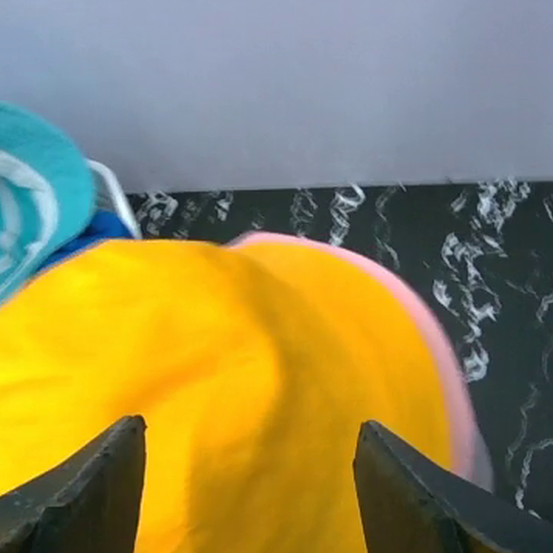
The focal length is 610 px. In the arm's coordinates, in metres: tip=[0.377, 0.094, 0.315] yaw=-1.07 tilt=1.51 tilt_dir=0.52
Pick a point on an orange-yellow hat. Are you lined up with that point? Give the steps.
Orange-yellow hat: at (254, 354)
Going straight down, the gripper lands at: (299, 528)
Error right in the picture: about -0.004 m
Error up in the picture: about 0.042 m
Picture right, in the arm's axes = (cos(yaw), sin(yaw)) = (cos(-1.07), sin(-1.07)) = (0.480, -0.877)
Picture up, in the arm's axes = (-sin(yaw), cos(yaw)) = (0.877, 0.480)
Move = error right * picture right + error up * picture up = -0.004 * (0.480, -0.877) + 0.042 * (0.877, 0.480) = (0.035, 0.024) m
Target = tip + move = (0.377, 0.094) + (0.035, 0.024) = (0.412, 0.118) m
Distance to move = sqrt(0.035^2 + 0.024^2) = 0.042 m
Lined up (within 0.02 m)? 0.042 >= 0.02, so no
